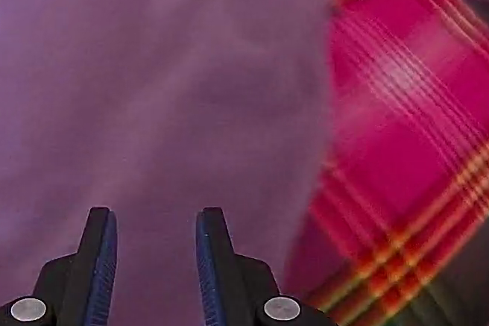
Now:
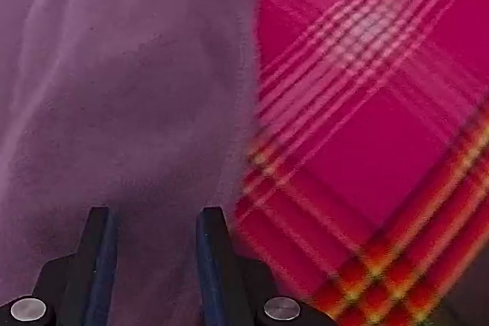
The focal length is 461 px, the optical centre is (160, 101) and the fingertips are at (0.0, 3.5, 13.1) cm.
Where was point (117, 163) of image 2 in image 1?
[217, 155]
